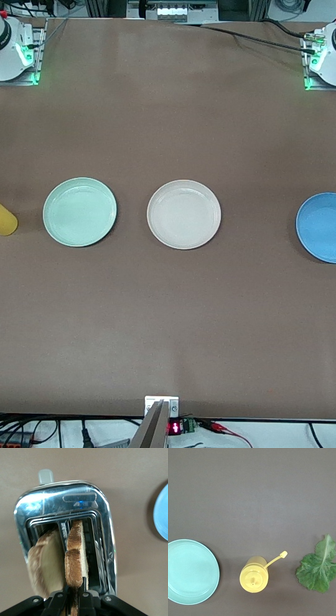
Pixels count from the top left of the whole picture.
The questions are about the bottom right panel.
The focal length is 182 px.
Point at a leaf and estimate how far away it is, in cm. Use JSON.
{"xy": [319, 567], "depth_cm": 53.4}
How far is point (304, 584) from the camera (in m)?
0.550
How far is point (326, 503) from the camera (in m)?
0.525
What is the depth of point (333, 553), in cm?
53.8
